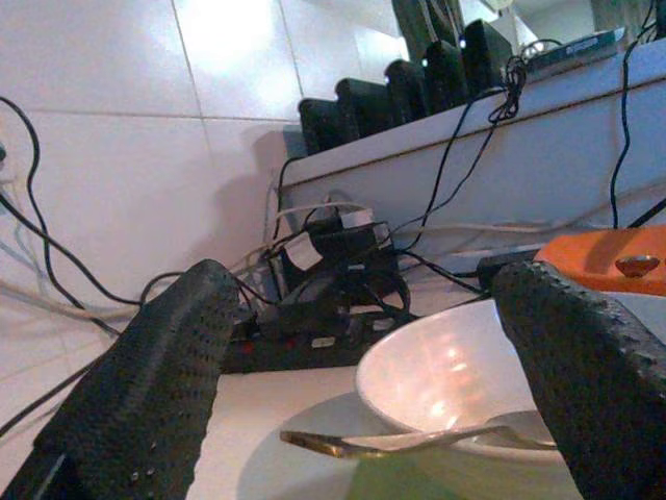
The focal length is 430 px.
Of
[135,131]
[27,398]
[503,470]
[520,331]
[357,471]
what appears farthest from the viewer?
[135,131]

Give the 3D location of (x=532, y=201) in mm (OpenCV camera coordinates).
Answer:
(249, -69, 525)

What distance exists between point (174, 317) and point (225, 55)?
2.535 feet

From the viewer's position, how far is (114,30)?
58.1 centimetres

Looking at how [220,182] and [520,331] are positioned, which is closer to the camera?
[520,331]

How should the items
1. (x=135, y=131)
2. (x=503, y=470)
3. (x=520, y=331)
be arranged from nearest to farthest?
(x=520, y=331) → (x=503, y=470) → (x=135, y=131)

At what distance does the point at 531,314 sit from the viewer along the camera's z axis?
0.083 metres

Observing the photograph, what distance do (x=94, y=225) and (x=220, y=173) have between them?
0.226 meters

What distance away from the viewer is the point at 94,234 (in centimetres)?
51.0

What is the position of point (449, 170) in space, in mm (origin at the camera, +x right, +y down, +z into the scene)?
(159, -119, 580)

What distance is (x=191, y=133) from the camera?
0.653 meters

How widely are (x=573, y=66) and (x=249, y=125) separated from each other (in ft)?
1.670

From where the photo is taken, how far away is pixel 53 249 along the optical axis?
0.471 metres

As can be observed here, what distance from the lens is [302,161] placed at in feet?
2.406

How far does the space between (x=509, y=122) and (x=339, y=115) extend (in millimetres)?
305

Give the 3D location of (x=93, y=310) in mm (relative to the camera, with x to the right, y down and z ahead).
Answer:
(-285, 64, 500)

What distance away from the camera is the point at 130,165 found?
1.858 feet

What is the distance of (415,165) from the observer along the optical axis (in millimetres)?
612

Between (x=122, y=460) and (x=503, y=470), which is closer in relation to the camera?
(x=122, y=460)

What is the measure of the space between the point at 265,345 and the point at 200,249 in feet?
0.839

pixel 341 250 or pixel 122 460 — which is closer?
pixel 122 460

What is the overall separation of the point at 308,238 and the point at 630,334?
1.743ft

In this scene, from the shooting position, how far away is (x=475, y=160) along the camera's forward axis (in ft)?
1.820
